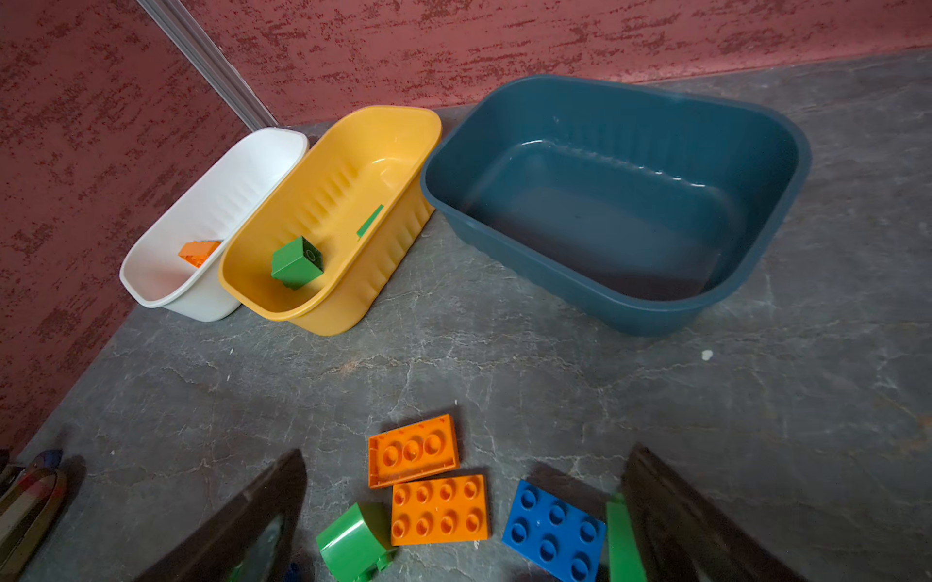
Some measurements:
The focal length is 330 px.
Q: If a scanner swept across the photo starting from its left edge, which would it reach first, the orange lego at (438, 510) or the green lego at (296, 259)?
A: The green lego
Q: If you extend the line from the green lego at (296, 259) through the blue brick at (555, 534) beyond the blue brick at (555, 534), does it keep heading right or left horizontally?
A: Right
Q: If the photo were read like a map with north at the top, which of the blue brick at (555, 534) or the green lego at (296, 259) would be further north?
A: The green lego
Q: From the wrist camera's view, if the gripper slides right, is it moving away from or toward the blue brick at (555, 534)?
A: Toward
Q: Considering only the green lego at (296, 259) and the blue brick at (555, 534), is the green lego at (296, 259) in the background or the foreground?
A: The background
